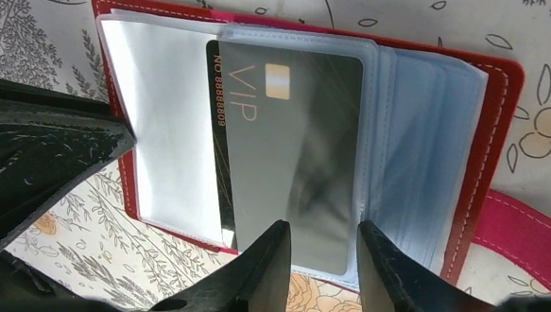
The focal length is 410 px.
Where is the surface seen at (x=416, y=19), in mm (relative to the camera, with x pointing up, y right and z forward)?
(39, 41, 116)

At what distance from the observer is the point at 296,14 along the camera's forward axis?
0.440ft

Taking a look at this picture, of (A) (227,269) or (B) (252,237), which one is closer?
(A) (227,269)

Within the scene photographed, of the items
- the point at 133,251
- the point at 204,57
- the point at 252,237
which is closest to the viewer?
the point at 204,57

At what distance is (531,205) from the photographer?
11.9 cm

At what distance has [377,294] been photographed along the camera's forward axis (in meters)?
0.087

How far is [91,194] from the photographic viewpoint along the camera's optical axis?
237 mm

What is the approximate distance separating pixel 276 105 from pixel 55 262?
235 mm

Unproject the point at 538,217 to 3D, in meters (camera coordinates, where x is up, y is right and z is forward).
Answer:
(-0.019, 0.080, 0.115)

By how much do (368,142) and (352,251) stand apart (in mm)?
45

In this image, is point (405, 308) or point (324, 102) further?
point (324, 102)

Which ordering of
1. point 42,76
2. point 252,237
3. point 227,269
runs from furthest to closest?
1. point 42,76
2. point 252,237
3. point 227,269

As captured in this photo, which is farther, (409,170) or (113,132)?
(113,132)

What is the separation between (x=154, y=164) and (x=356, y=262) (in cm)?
9.7

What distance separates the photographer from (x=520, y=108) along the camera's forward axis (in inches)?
4.35

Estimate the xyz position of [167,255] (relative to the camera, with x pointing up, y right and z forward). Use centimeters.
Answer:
(-5.4, -5.8, 22.7)

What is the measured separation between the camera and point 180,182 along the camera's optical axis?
181 mm

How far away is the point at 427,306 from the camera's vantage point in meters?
0.067

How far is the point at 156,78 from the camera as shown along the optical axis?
0.166 metres

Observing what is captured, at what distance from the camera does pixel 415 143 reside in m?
0.124

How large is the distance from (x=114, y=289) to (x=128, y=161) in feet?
0.388

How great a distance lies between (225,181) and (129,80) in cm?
5.6

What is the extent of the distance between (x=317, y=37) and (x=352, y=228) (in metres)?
0.067
